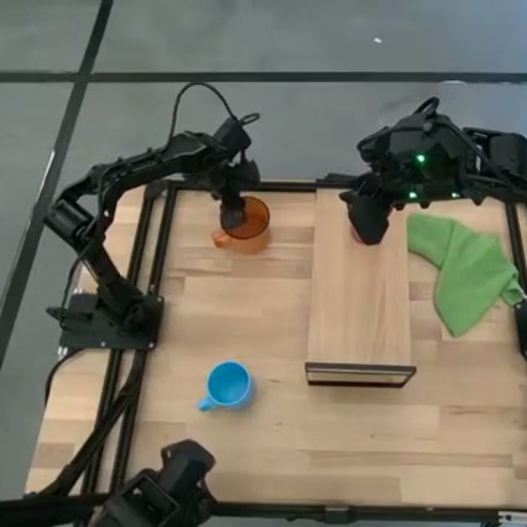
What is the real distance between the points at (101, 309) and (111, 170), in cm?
36.6
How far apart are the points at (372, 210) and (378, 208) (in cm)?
1.4
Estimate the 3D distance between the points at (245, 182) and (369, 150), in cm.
44.0
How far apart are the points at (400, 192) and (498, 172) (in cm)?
13.8
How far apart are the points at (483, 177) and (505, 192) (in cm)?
3.2
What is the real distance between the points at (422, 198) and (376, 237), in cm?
8.0
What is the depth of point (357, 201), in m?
0.630
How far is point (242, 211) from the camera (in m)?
0.991
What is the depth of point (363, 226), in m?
0.623
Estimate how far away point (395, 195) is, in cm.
64.5
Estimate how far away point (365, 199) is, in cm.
62.4
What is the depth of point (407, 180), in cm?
62.0
